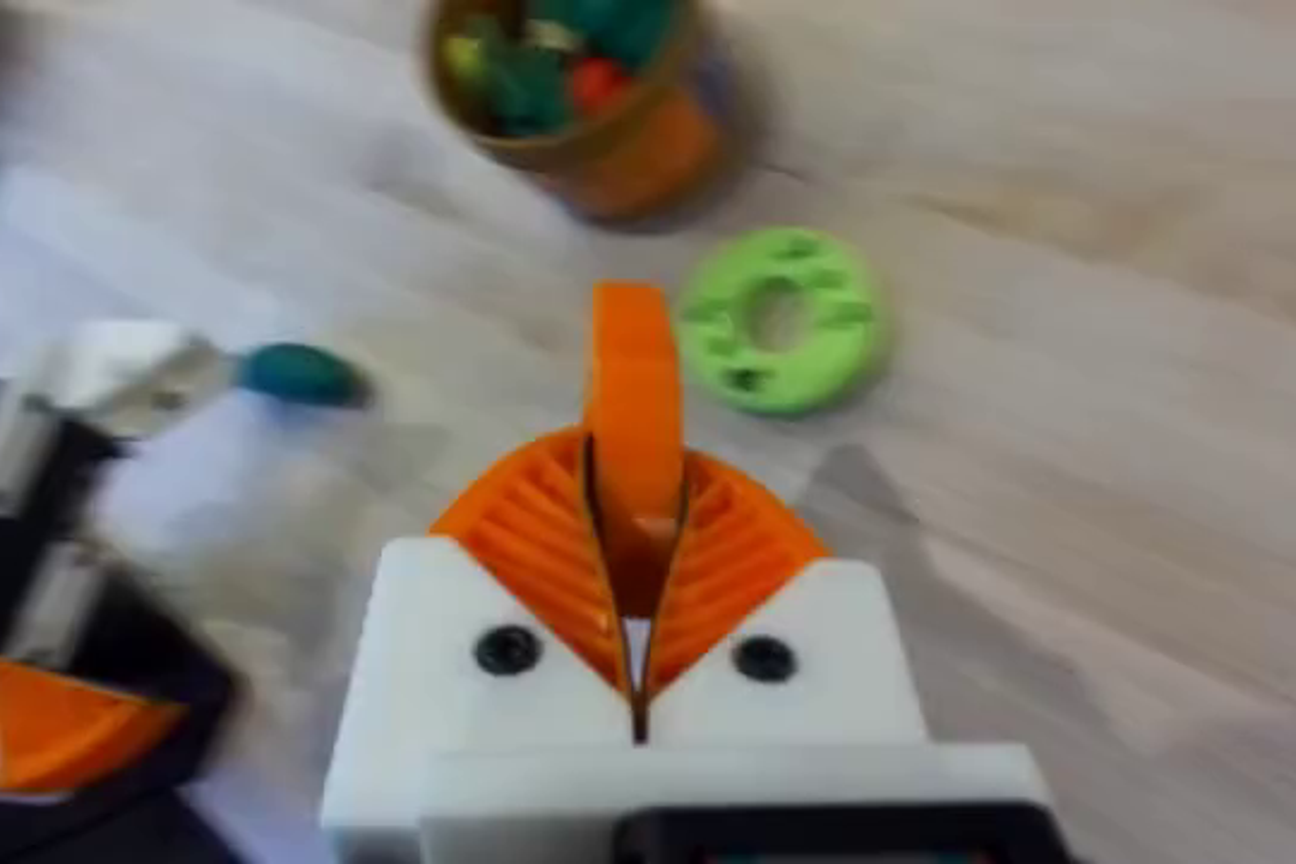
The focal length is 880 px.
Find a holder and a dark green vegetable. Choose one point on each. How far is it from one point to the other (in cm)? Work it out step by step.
Holder: at (111, 370), depth ≈ 37.0 cm
Dark green vegetable: at (303, 370), depth ≈ 49.4 cm
Difference in the image plane ≈ 3.7 cm
Depth difference = 49.4 − 37.0 = 12.4 cm
Total distance = √(difference in the image plane² + depth difference²) = √(3.7² + 12.4²) = 12.9 cm
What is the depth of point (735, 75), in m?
0.486
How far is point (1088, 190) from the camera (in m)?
0.400
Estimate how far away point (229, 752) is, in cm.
48.4
